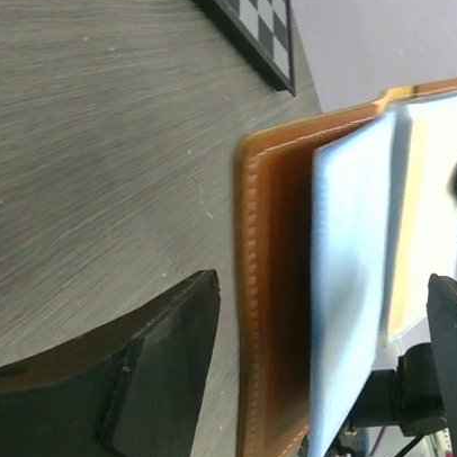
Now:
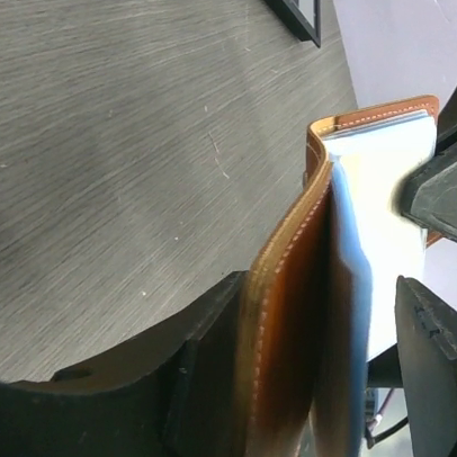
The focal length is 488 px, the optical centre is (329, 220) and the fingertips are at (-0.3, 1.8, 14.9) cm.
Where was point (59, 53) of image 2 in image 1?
[53, 99]
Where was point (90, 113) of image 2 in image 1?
[81, 154]
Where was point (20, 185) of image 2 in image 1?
[15, 220]
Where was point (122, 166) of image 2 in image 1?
[111, 204]
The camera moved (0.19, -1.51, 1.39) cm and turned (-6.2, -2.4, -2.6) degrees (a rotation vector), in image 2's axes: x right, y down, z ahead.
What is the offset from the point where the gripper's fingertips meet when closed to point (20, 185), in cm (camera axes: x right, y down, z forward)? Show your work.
In image 1: (15, 220)
Lens distortion: small
Corrected for the turn = (15, 220) rotated by (6.2, 2.4, 2.6) degrees = (43, 154)
Shift in y = 154 - 185 = -31 px
Pixels from centre = 154 - 220 = -66 px
Depth = (focal length · move down - pixels from centre · move ahead) / shift = (488 · (-1.51) - (-66) · 1.39) / (-31) = (-736.88 - (-91.74)) / (-31) = -645.14 / (-31) = 20.8 cm
Right of the camera = (x - centre x) · depth / focal length = (20 - 329) · 20.8 / 488 = -13.2 cm
Down from the camera = (y - centre y) · depth / focal length = (185 - 220) · 20.8 / 488 = -1.5 cm
Offset = (right, down, depth) - fingertips = (-13.2, -1.5, 20.8) - (-0.3, 1.8, 14.9) = (-12.9, -3.3, 5.9) cm
Is that point where the fingertips would close? no
